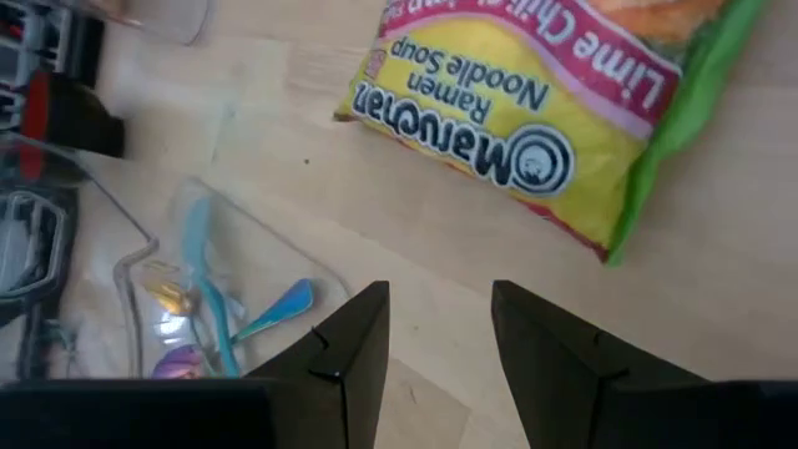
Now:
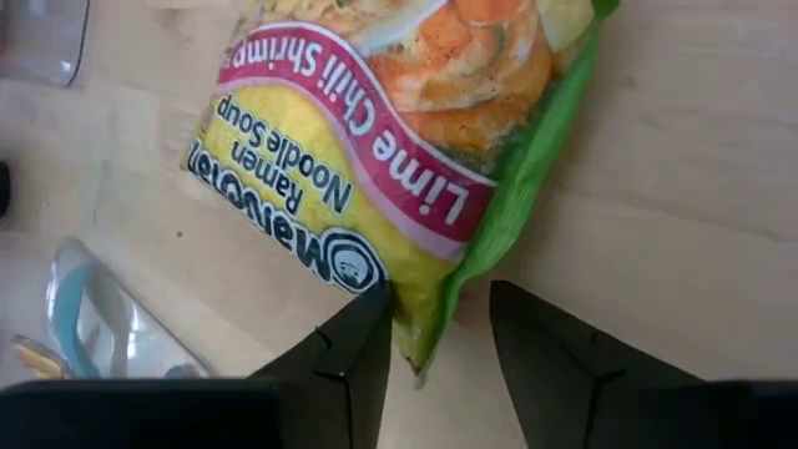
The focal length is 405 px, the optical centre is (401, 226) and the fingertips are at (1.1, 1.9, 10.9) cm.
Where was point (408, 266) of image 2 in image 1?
[603, 150]
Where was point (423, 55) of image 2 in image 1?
out of view
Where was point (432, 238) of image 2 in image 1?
[630, 121]
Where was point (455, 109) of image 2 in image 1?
[658, 5]
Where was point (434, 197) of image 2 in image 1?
[635, 83]
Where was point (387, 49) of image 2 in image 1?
out of view
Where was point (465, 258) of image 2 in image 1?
[653, 142]
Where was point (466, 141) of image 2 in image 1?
[667, 32]
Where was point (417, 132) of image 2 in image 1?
[622, 27]
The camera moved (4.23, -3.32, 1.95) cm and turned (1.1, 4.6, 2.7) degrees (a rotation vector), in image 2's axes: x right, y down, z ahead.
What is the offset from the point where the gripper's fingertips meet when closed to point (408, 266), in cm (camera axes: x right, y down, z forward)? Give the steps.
Match in image 1: (603, 150)
Lens distortion: small
Without the rotation = (603, 150) rotated by (-1.1, -4.6, -2.7) degrees = (560, 152)
Disparity in x = 560 - 408 = 152 px
Pixels from centre = 560 - 401 = 159 px
Depth = (focal length · move right - pixels from centre · move ahead) / disparity = (405 · 4.23 - 159 · 1.95) / 152 = (1713.15 - 310.05) / 152 = 1403.1 / 152 = 9.2 cm
Right of the camera = (x - centre x) · depth / focal length = (408 - 401) · 9.2 / 405 = 0.2 cm
Down from the camera = (y - centre y) · depth / focal length = (266 - 226) · 9.2 / 405 = 0.9 cm
Offset = (right, down, depth) - fingertips = (0.2, 0.9, 9.2) - (1.1, 1.9, 10.9) = (-0.9, -1.0, -1.7) cm
Is that point where the fingertips would close? maybe
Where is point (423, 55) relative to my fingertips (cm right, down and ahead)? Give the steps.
Match in image 1: out of view, so can't triangulate
Estimated depth ≈ 9.1 cm
Right of the camera = (x - centre x) · depth / focal length = (423 - 401) · 9.1 / 405 = 0.5 cm
Down from the camera = (y - centre y) · depth / focal length = (55 - 226) · 9.1 / 405 = -3.8 cm
Offset = (right, down, depth) - fingertips = (0.5, -3.8, 9.1) - (1.1, 1.9, 10.9) = (-0.6, -5.7, -1.8) cm
Is that point where the fingertips would close? no
